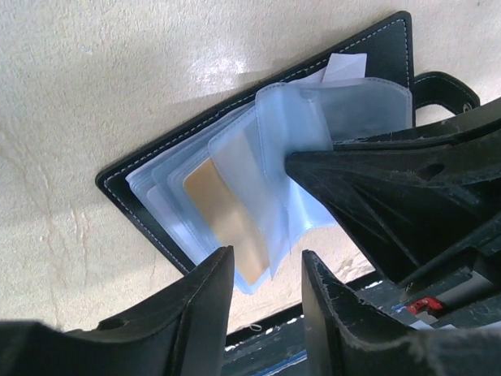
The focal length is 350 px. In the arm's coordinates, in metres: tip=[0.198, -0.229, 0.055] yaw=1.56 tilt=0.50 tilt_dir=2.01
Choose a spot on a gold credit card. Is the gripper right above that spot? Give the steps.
Gold credit card: at (238, 233)
Going straight down, the gripper lands at: (242, 216)
Gap right in the picture ~ -0.003 m
Gap up in the picture ~ -0.009 m
Picture right, in the arm's axes = (cos(yaw), sin(yaw)) = (cos(1.56), sin(1.56)) = (0.011, 1.000)
Picture up, in the arm's axes = (-sin(yaw), cos(yaw)) = (-1.000, 0.011)
Move = gap right * picture right + gap up * picture up = -0.003 * (0.011, 1.000) + (-0.009) * (-1.000, 0.011) = (0.009, -0.003) m
New position = tip + move = (0.198, -0.229) + (0.009, -0.003) = (0.207, -0.232) m
Distance to move = sqrt(0.009**2 + (-0.003)**2) = 0.009 m
Lined up (within 0.02 m)? 0.009 < 0.02, so yes
